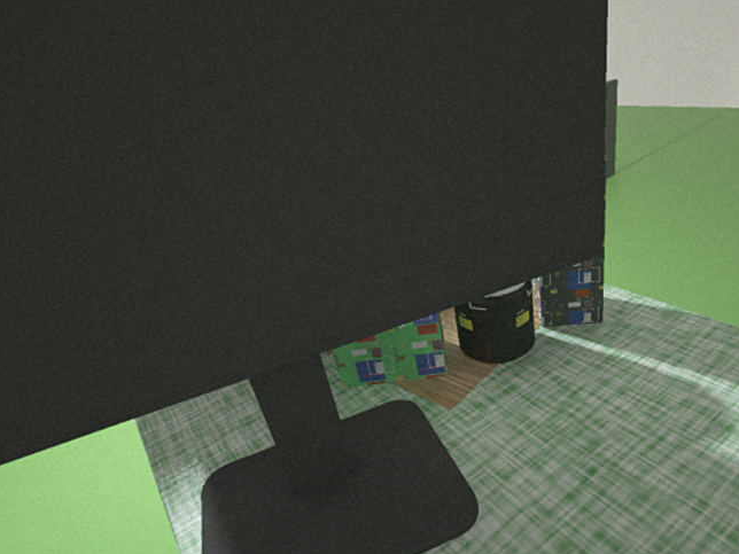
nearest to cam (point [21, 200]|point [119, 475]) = point [21, 200]
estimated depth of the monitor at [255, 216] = 32.3 centimeters
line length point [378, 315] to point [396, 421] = 16.4 centimeters
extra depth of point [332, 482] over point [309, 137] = 12.2 centimeters
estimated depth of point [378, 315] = 37.5 centimeters
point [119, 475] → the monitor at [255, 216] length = 168.1 centimeters
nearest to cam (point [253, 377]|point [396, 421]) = point [253, 377]
